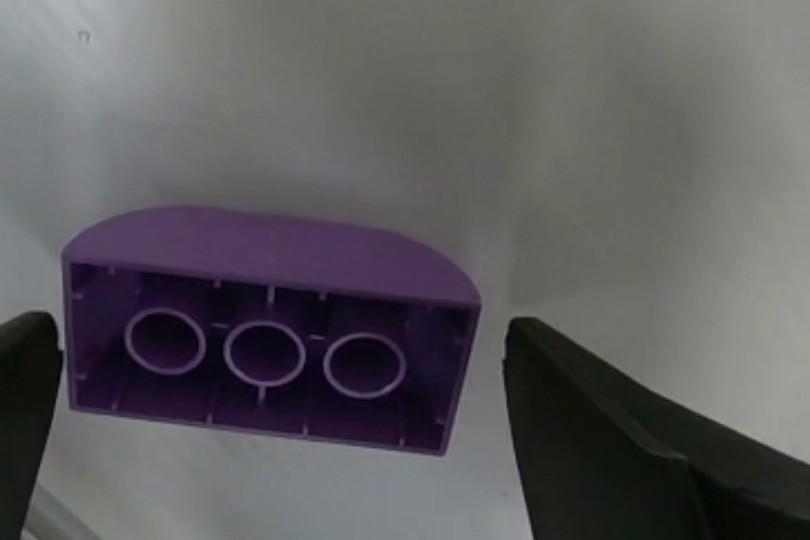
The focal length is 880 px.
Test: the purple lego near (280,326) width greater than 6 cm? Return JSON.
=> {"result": false}
